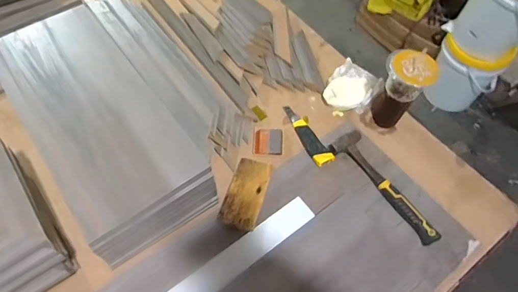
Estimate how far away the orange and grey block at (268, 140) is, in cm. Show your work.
Edges: (254, 141), (282, 141)
Physical size across the view ≈ 6.4 cm
Apparent size = 282 - 254 = 28 px
Focal length ≈ 370 px
Distance from the camera = focal length × physical size / apparent size = 370 × 6.4 / 28 = 84.6 cm
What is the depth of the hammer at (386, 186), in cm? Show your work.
Edges: (340, 136), (435, 242)
Physical size across the view ≈ 29.2 cm
Apparent size = √((435 - 340)² + (242 - 136)²) = 142 px
Distance from the camera = focal length × physical size / apparent size = 370 × 29.2 / 142 = 76.1 cm
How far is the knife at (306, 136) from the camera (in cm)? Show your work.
Edges: (283, 107), (328, 162)
Physical size across the view ≈ 16.1 cm
Apparent size = √((328 - 283)² + (162 - 107)²) = 71 px
Distance from the camera = focal length × physical size / apparent size = 370 × 16.1 / 71 = 83.9 cm
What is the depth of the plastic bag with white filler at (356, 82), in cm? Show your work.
Edges: (362, 67), (334, 110)
Physical size across the view ≈ 12.2 cm
Apparent size = √((362 - 334)² + (110 - 67)²) = 51 px
Distance from the camera = focal length × physical size / apparent size = 370 × 12.2 / 51 = 88.5 cm
